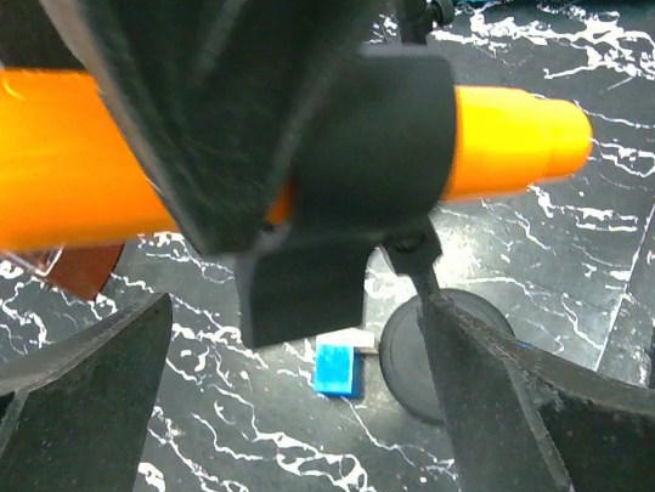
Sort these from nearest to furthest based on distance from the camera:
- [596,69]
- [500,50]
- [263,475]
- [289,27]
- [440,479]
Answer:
[289,27]
[440,479]
[263,475]
[596,69]
[500,50]

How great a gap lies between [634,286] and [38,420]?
42.6 centimetres

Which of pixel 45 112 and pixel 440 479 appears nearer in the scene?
pixel 45 112

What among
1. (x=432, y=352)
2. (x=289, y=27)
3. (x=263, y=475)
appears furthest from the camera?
(x=263, y=475)

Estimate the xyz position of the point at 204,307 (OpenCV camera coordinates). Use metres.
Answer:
(-0.124, 0.063, 0.475)

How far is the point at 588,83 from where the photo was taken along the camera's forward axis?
460 millimetres

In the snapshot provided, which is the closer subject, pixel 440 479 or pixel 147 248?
pixel 440 479

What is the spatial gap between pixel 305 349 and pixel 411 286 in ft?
0.363

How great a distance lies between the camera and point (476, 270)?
419mm

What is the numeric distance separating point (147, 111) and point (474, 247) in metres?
0.397

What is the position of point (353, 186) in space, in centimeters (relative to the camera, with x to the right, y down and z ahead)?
(0.5, -1.2, 10.0)

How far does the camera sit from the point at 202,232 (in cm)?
8.1

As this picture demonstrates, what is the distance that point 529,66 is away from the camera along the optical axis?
0.483 m

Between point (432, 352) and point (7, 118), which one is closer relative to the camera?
point (7, 118)

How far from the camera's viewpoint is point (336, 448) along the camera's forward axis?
39.2cm

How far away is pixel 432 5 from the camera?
34.0 centimetres

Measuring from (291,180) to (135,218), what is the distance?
31 millimetres

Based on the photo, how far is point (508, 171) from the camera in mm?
128

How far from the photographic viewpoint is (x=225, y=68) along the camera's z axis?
6.7 cm

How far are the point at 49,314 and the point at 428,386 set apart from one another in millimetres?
423

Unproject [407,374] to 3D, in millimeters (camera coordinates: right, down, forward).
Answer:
(66, 107, 399)

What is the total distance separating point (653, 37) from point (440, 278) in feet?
1.012

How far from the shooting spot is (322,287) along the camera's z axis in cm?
14.0
